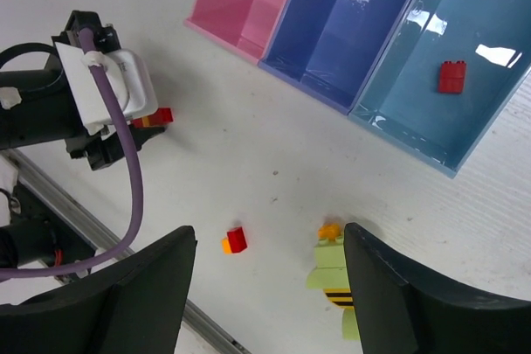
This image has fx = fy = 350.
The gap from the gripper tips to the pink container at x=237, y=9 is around twenty-three centimetres.
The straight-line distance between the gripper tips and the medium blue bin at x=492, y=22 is twenty-two centimetres.
